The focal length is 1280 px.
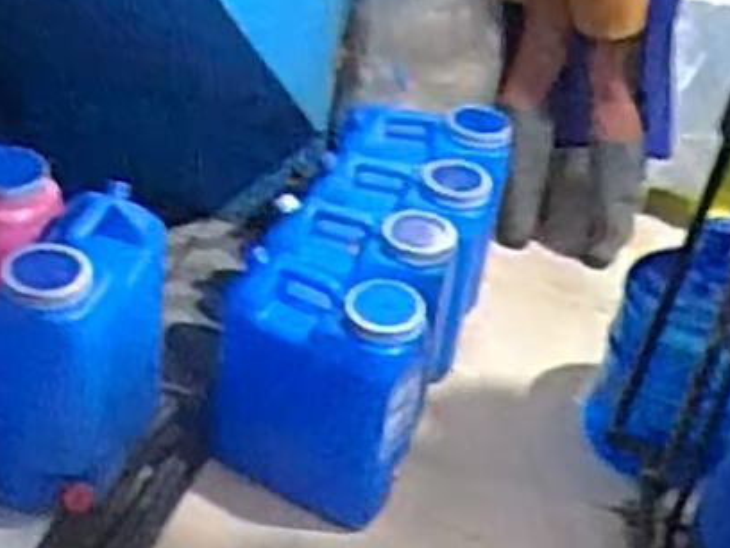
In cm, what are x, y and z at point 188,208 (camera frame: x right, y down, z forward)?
(-37.0, -13.8, 268.2)

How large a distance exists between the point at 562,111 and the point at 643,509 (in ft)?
2.84

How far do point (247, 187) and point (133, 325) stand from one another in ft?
2.70

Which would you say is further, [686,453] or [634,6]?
[634,6]

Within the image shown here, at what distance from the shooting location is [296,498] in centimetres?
213.7

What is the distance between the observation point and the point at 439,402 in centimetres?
248.9

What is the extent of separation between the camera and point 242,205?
102.55 inches

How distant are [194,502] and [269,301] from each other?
1.217 ft

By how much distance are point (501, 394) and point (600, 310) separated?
1.236 feet

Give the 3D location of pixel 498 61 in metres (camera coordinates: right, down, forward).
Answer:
(0.272, -0.436, 2.684)

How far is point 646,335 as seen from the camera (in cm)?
217.6

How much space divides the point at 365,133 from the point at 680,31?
663mm

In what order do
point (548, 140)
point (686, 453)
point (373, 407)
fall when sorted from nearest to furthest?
point (373, 407)
point (686, 453)
point (548, 140)

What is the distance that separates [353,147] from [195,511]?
79.3cm

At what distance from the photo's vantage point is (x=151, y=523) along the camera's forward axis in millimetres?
2060

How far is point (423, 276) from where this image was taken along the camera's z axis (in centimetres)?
203.7

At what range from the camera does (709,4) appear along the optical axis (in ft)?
8.27

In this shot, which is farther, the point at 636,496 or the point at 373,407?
the point at 636,496

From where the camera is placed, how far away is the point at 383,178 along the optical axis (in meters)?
2.42

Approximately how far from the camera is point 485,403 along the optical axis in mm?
2483

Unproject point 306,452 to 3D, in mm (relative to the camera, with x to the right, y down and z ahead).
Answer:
(-95, 291, 2089)

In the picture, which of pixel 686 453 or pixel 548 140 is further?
pixel 548 140

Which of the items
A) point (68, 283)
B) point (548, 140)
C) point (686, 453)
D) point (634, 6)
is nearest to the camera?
point (68, 283)
